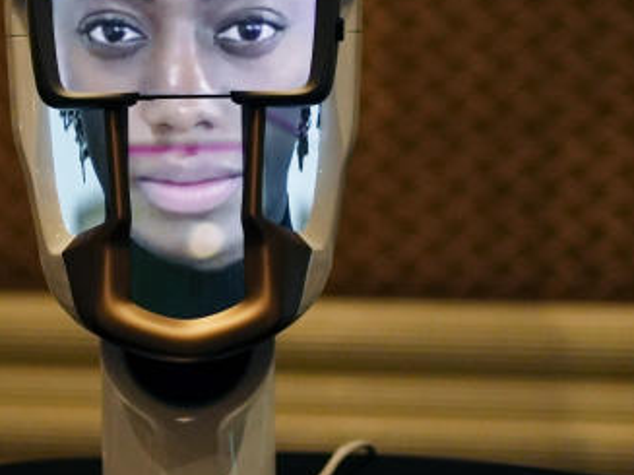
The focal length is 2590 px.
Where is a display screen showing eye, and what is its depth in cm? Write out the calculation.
Pixel: (185, 31)
Edge pixels: (53, 31), (315, 30)
Apparent size = √((315 − 53)² + (31 − 30)²) = 262 px
True size ≈ 15.9 cm
Depth = focal length × true size / apparent size = 2590 × 15.9 / 262 = 157.2 cm
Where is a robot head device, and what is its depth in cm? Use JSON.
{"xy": [185, 221], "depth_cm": 159.0}
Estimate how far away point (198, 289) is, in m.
1.601
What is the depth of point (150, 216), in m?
1.593
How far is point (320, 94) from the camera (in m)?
1.542
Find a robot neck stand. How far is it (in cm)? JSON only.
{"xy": [187, 443], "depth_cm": 160.1}
